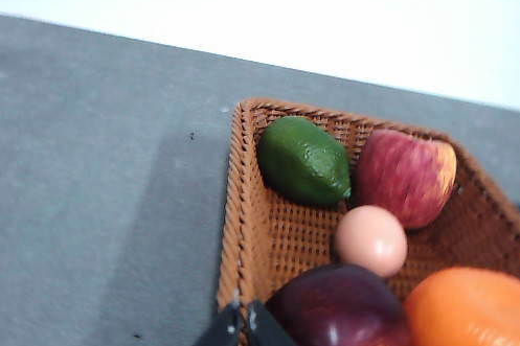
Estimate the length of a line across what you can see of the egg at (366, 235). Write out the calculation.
Actual size ≈ 4.5 cm
Edge pixels: (338, 225), (406, 251)
Size in pixels = √((406 − 338)² + (251 − 225)²) = 73 px
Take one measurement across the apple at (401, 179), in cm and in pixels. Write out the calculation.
Actual size ≈ 6.7 cm
Edge pixels: (357, 170), (451, 190)
Size in pixels = √((451 − 357)² + (190 − 170)²) = 96 px
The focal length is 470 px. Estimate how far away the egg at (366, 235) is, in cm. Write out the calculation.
Distance from the camera = focal length × actual size ÷ size in pixels = 470 × 4.5 ÷ 73 = 29.0 cm
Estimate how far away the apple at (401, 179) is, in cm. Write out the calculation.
Distance from the camera = focal length × actual size ÷ size in pixels = 470 × 6.7 ÷ 96 = 32.8 cm
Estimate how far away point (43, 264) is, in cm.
28.7
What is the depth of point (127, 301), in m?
0.28
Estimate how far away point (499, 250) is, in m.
0.31
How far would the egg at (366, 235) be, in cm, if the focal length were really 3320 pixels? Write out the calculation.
Distance from the camera = focal length × actual size ÷ size in pixels = 3320 × 4.5 ÷ 73 = 204.7 cm
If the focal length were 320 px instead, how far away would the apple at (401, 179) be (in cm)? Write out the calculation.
Distance from the camera = focal length × actual size ÷ size in pixels = 320 × 6.7 ÷ 96 = 22.3 cm
